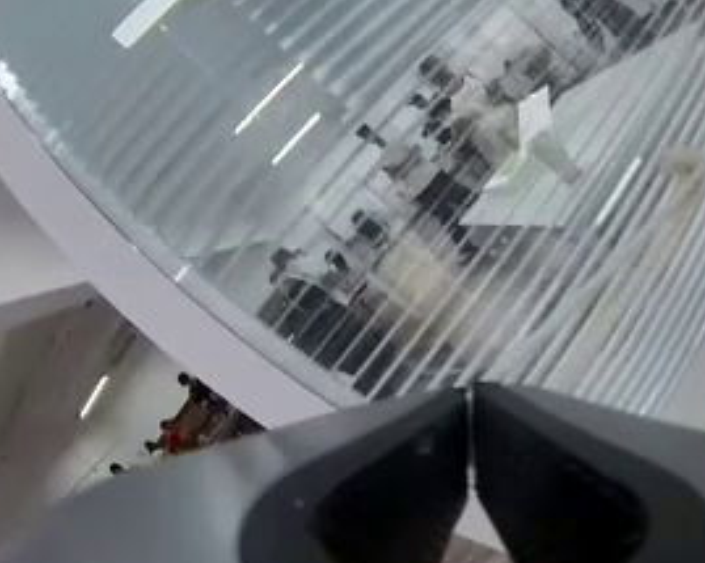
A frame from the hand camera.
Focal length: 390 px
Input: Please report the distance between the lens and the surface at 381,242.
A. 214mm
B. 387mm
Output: B. 387mm
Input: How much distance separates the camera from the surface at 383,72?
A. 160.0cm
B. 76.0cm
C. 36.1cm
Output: C. 36.1cm
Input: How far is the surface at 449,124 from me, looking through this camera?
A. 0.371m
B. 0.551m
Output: A. 0.371m
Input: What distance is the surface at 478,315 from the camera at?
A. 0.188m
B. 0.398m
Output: B. 0.398m
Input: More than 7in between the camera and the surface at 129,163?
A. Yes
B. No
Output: A. Yes
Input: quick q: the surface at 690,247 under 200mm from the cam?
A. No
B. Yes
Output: A. No
